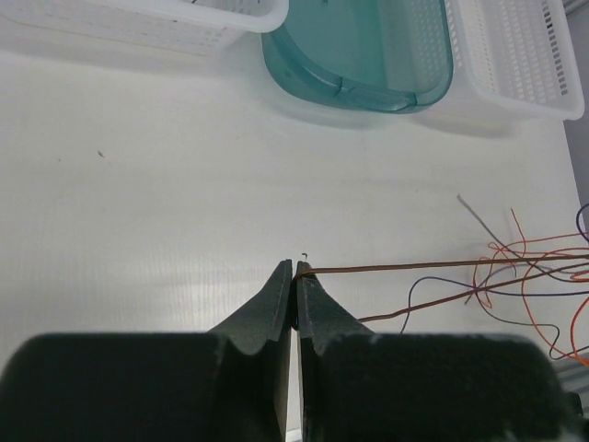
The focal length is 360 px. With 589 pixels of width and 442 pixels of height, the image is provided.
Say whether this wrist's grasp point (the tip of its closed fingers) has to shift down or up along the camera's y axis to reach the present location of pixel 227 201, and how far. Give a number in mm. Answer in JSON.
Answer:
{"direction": "up", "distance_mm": 46}

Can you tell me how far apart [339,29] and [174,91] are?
9.57 inches

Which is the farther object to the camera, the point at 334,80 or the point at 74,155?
the point at 334,80

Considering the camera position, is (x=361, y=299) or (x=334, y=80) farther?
(x=361, y=299)

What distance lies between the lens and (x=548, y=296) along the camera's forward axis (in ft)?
1.884

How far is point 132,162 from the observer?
1.126ft

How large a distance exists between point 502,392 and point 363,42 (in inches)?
21.01

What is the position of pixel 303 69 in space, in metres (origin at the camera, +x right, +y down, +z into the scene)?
(0.018, -0.152, 0.340)

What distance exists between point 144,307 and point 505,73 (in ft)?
2.195

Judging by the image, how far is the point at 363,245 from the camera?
1.428 ft

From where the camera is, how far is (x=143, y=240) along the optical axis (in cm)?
33.5

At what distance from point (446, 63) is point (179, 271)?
40.0cm

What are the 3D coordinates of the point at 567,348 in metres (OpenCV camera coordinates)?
(0.472, 0.196, 0.578)

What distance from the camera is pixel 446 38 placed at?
17.28 inches

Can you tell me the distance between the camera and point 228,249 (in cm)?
36.6

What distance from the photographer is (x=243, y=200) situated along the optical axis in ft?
1.251

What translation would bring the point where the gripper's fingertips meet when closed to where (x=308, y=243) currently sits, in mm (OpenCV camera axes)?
(29, -1, 255)

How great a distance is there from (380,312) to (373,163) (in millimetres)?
188

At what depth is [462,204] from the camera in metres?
0.519

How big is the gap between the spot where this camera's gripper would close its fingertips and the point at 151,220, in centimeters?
22.9

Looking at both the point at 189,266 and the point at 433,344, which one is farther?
the point at 189,266

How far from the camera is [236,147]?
38.8 cm

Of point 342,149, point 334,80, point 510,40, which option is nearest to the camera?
point 334,80

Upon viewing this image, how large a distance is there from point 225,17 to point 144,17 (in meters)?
0.066

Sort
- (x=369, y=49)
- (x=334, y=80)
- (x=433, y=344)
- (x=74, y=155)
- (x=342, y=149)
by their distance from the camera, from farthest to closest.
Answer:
(x=369, y=49) → (x=342, y=149) → (x=334, y=80) → (x=74, y=155) → (x=433, y=344)

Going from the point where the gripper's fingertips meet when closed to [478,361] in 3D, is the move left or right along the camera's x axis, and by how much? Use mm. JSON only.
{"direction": "right", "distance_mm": 19}

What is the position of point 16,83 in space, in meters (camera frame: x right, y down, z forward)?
(-0.233, -0.128, 0.316)
